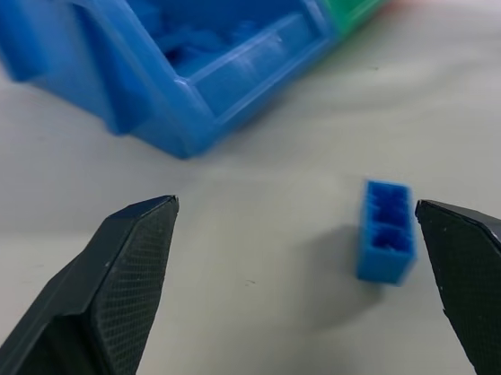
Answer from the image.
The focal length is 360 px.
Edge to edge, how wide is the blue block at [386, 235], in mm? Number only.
17
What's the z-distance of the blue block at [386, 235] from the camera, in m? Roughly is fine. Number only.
0.12
